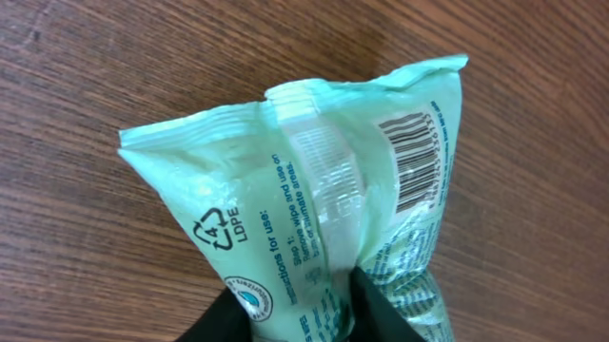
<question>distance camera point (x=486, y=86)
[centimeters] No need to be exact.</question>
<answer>That's 11cm.</answer>
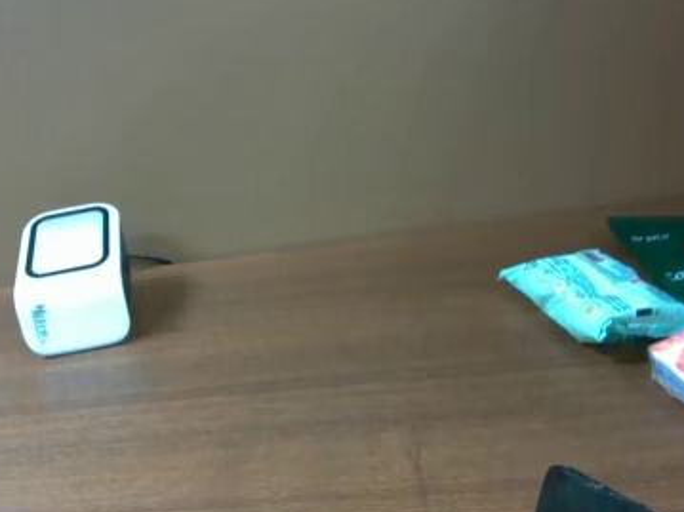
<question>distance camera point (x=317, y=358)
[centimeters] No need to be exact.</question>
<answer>That's 45cm.</answer>
